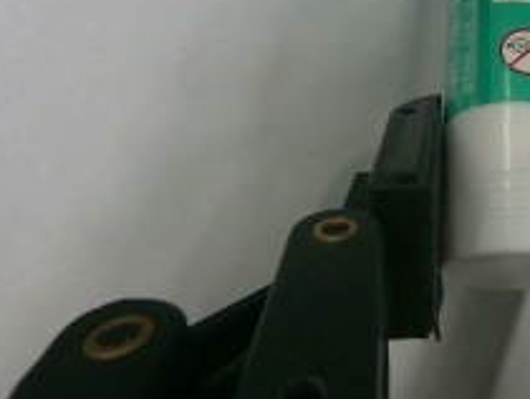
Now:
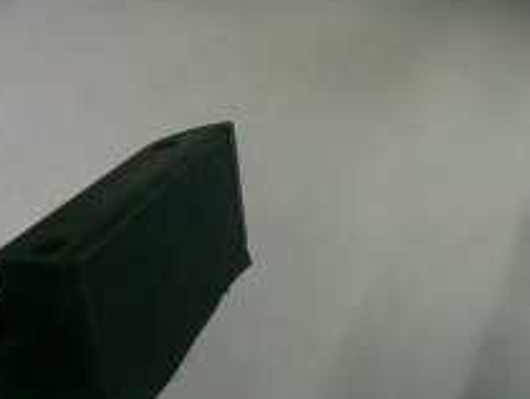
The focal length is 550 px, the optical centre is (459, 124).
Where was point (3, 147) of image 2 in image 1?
out of view
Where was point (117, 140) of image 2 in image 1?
out of view
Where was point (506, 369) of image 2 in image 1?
out of view
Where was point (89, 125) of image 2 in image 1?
out of view
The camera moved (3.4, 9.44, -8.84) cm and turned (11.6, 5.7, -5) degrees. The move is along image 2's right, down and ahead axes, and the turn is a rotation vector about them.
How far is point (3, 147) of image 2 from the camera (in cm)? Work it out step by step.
Match in image 1: out of view, so can't triangulate
Depth ≈ 14.6 cm
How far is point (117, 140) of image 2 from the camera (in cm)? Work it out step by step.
Match in image 1: out of view, so can't triangulate
Depth ≈ 15.4 cm
